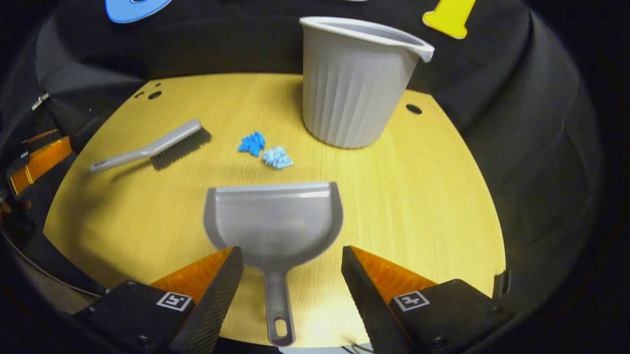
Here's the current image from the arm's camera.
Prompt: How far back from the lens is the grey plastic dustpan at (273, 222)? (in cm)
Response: Its depth is about 29.0 cm.

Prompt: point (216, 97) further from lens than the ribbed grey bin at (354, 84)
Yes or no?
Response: yes

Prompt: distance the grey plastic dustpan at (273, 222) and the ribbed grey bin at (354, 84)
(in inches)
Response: They're about 10.4 in apart.

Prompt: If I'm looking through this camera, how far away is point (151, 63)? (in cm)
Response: Depth: 46.2 cm.

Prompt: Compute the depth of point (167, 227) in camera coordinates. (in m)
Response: Somewhere near 0.258 m.

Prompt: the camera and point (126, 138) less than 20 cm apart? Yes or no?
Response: no

